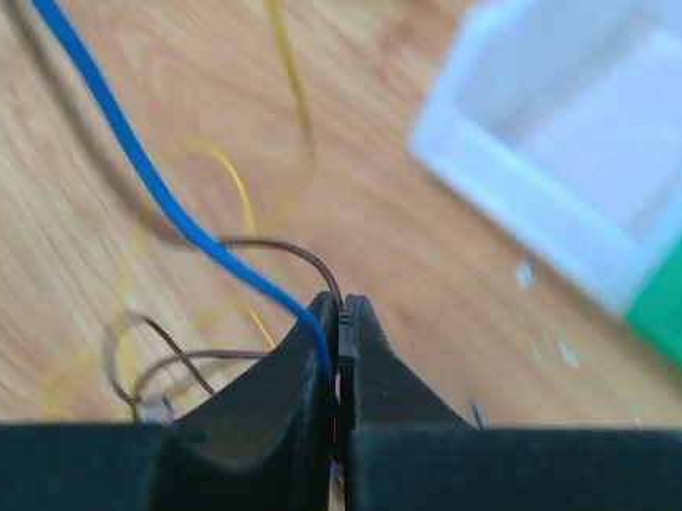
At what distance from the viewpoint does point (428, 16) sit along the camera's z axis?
39.5cm

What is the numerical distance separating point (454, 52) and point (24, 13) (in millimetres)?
309

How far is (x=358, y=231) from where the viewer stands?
1.071 feet

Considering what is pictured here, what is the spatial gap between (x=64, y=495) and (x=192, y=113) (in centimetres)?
36.5

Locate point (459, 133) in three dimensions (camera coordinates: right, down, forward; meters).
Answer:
(0.052, -0.054, 0.294)

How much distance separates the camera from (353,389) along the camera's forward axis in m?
0.092

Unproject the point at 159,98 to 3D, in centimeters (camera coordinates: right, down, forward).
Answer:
(-10.4, -9.0, 38.9)

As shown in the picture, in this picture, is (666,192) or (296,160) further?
(296,160)

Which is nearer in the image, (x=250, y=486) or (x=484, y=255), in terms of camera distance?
(x=250, y=486)

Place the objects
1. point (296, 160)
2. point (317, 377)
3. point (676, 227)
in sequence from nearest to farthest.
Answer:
point (317, 377)
point (676, 227)
point (296, 160)

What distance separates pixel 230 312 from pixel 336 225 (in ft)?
0.213

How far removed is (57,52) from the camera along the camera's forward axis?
0.420 meters

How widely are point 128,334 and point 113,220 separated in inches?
2.61

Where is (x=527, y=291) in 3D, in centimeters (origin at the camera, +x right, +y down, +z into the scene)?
(8.3, 1.6, 30.0)

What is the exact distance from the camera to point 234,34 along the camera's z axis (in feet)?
1.341

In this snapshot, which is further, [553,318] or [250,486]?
[553,318]

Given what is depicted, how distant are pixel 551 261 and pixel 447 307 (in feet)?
0.168

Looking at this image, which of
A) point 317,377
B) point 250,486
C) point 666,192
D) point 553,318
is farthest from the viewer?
point 666,192

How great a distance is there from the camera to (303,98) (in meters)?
0.374

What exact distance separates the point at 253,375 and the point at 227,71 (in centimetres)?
32.4

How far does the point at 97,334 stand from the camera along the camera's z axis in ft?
1.044

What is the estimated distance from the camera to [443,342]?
29.3 centimetres

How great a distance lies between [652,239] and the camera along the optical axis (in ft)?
0.798
